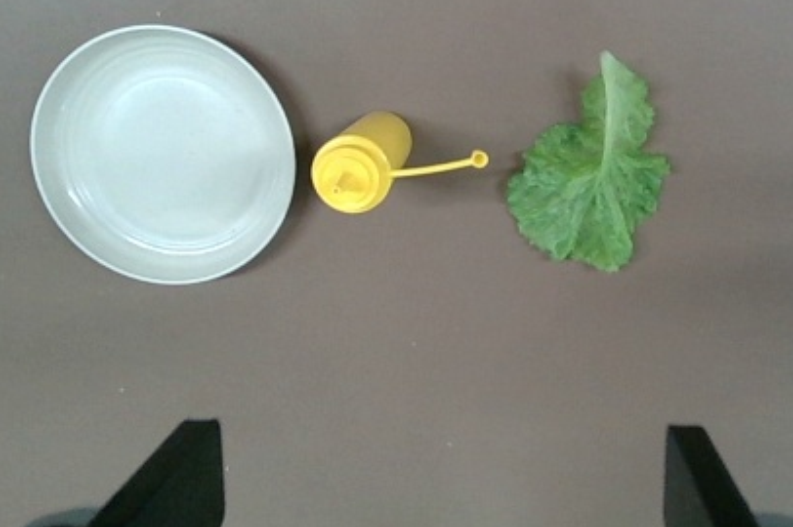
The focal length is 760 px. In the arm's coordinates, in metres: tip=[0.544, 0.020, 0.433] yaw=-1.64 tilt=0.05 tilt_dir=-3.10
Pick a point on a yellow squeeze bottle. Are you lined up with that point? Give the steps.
Yellow squeeze bottle: at (354, 168)
Where the gripper would land: (478, 150)
Offset right in the image ≈ -0.069 m
Offset up in the image ≈ 0.013 m (measured parallel to the ground, though from here the point appears below the landing spot)
Image right, in the arm's axes = (cos(yaw), sin(yaw)) = (cos(-1.64), sin(-1.64)) = (-0.069, -0.998)
Image up, in the arm's axes = (-sin(yaw), cos(yaw)) = (0.998, -0.069)
Move = offset right × image right + offset up × image up = -0.069 × (-0.069, -0.998) + 0.013 × (0.998, -0.069) = (0.018, 0.068) m
New position = tip + move = (0.544, 0.020) + (0.018, 0.068) = (0.562, 0.088) m
Distance to move = √(0.018² + 0.068²) = 0.070 m
Lined up (within 0.02 m)? 0.070 ≥ 0.02, so no
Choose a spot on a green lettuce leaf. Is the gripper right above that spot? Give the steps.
Green lettuce leaf: at (581, 194)
Where the gripper would land: (478, 150)
Offset right in the image ≈ 0.078 m
Offset up in the image ≈ -0.033 m
Image right, in the arm's axes = (cos(yaw), sin(yaw)) = (cos(-1.64), sin(-1.64)) = (-0.069, -0.998)
Image up, in the arm's axes = (-sin(yaw), cos(yaw)) = (0.998, -0.069)
Move = offset right × image right + offset up × image up = 0.078 × (-0.069, -0.998) + (-0.033) × (0.998, -0.069) = (-0.038, -0.076) m
New position = tip + move = (0.544, 0.020) + (-0.038, -0.076) = (0.506, -0.056) m
Distance to move = √((-0.038)² + (-0.076)²) = 0.085 m
Lined up (within 0.02 m)? 0.085 ≥ 0.02, so no
